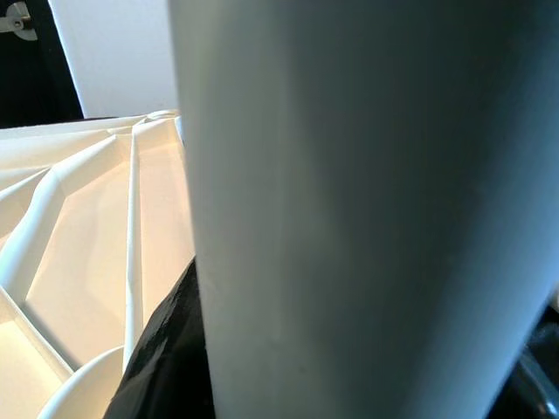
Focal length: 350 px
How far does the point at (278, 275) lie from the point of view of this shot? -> About 5.5 cm.
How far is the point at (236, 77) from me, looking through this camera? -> About 4.8 cm.
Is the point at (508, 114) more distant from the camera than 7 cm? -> Nope.
